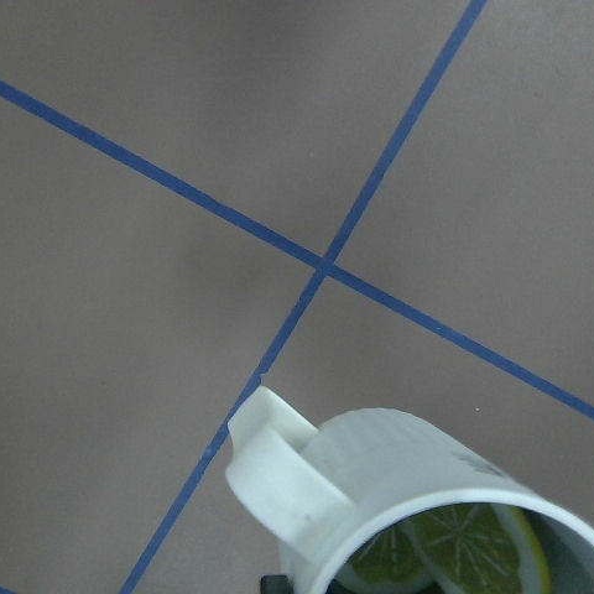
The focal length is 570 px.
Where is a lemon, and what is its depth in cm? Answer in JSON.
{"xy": [479, 547], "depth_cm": 16.4}
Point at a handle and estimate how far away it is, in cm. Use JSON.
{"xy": [277, 485], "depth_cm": 14.0}
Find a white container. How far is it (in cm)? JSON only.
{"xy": [327, 485], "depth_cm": 13.9}
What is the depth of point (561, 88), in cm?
41.3
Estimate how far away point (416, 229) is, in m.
0.436
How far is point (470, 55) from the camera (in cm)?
40.3
